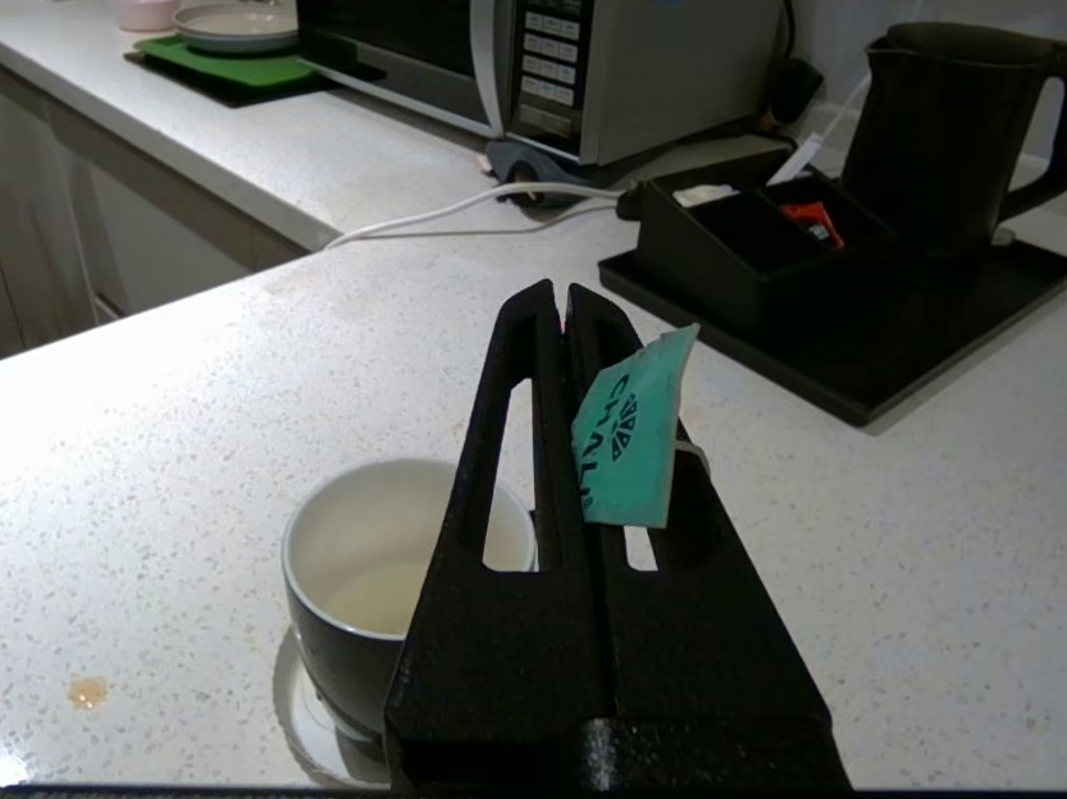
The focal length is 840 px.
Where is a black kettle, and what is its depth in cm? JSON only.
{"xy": [957, 74], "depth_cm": 60.4}
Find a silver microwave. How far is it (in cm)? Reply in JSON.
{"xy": [547, 10], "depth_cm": 76.2}
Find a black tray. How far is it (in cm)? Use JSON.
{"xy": [855, 347], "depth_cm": 59.9}
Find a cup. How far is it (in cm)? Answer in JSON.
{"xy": [360, 539], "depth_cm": 34.1}
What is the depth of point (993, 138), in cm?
63.0
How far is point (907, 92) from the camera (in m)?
0.634
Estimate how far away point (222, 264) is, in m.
0.997
